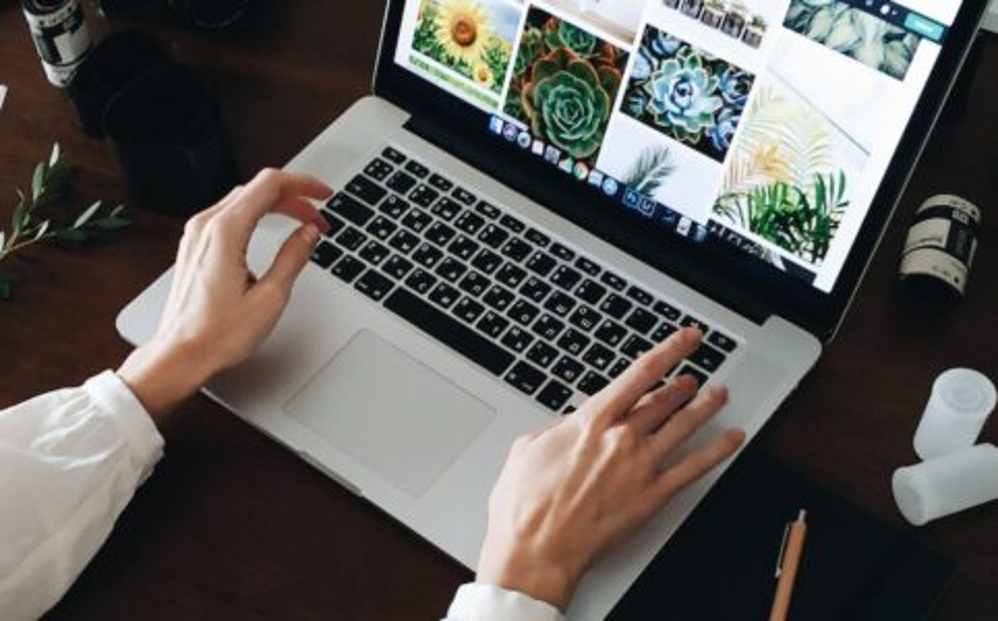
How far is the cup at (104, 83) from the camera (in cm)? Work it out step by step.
Edges: (158, 40), (81, 128)
True span ~ 10.6 cm
Apparent span = sqrt((158 - 81)**2 + (128 - 40)**2) = 117 px
Focal length ~ 1270 px
Distance from the camera = focal length * true span / apparent span = 1270 * 10.6 / 117 = 115.1 cm
